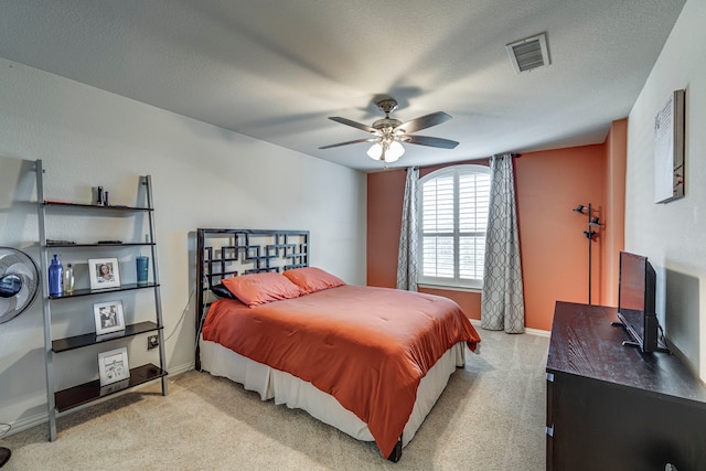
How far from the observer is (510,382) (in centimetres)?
295

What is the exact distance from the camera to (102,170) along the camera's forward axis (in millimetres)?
2615

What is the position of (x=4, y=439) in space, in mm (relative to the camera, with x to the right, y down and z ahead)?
(-2339, 1372, 2104)

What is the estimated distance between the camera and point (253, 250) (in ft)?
12.6

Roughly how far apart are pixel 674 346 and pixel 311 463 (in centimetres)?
209

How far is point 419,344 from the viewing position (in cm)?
225

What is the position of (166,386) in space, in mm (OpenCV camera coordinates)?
(-1595, 1289, 2670)

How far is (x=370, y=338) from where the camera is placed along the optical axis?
2.13 metres

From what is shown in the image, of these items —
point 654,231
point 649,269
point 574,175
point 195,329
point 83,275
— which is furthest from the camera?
point 574,175

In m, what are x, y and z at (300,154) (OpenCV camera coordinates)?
(-0.75, -1.15, 4.49)

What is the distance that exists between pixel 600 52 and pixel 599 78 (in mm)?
422

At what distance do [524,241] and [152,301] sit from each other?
4.65 m

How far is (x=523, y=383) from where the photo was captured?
9.59ft

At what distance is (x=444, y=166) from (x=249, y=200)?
3.11m

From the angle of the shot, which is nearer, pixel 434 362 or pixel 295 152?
pixel 434 362

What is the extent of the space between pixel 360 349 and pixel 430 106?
2166 millimetres

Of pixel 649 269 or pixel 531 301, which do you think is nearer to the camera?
pixel 649 269

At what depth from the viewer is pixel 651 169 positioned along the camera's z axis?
219 centimetres

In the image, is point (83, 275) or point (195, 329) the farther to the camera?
point (195, 329)

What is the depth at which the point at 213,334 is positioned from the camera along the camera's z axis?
2.99 m

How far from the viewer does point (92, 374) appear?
2553mm

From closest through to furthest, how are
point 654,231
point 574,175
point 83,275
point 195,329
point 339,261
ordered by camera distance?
point 654,231, point 83,275, point 195,329, point 574,175, point 339,261

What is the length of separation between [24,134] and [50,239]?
0.77 metres
